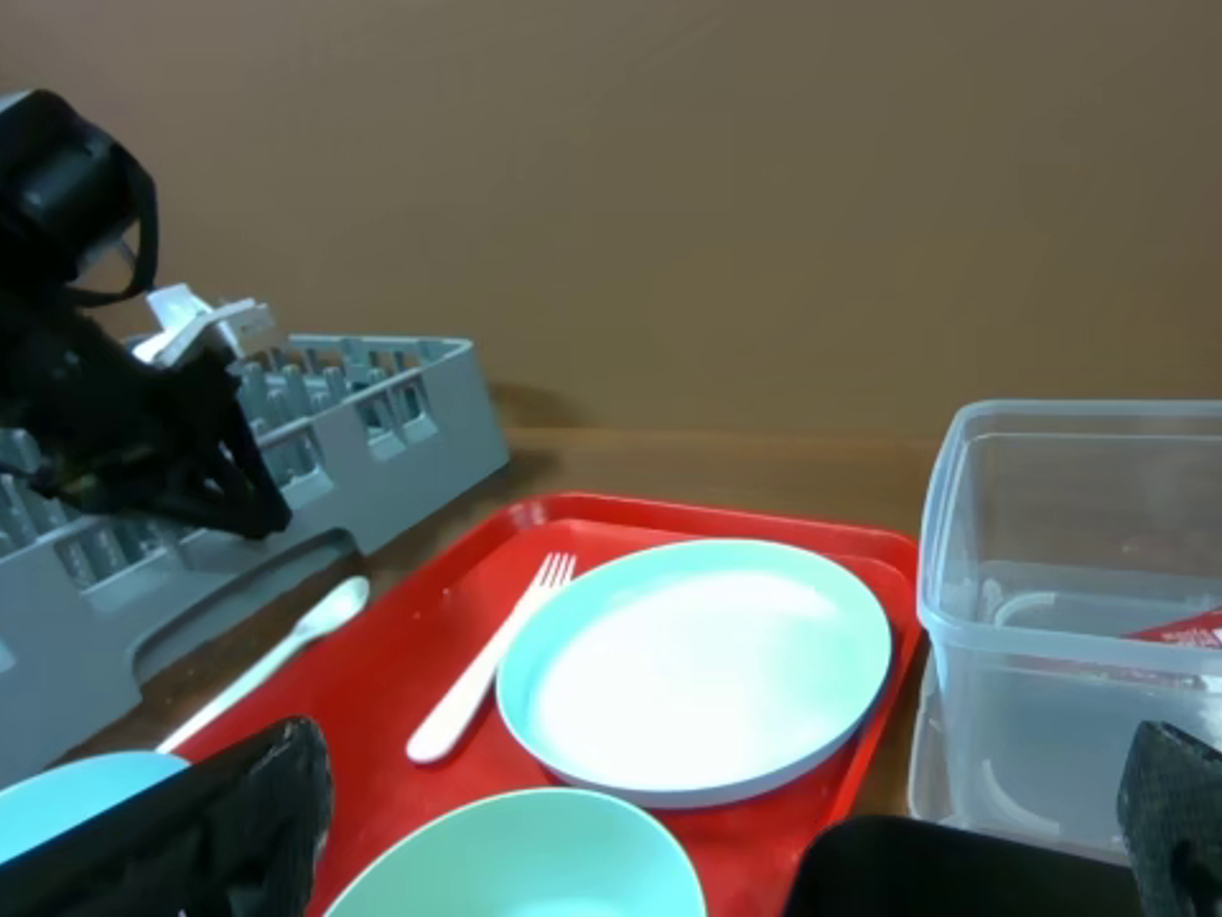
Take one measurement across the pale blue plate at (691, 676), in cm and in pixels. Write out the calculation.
Physical size ≈ 17.9 cm
Opposite edges: (500, 673), (884, 673)
Apparent size = 884 - 500 = 384 px
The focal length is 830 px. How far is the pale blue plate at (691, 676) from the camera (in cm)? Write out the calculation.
Depth = focal length · physical size / apparent size = 830 · 17.9 / 384 = 38.7 cm
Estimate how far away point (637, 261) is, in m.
0.634
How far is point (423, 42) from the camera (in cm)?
61.7
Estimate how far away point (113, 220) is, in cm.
39.0
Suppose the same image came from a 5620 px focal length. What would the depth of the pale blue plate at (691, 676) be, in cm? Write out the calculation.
Depth = focal length · physical size / apparent size = 5620 · 17.9 / 384 = 262.0 cm
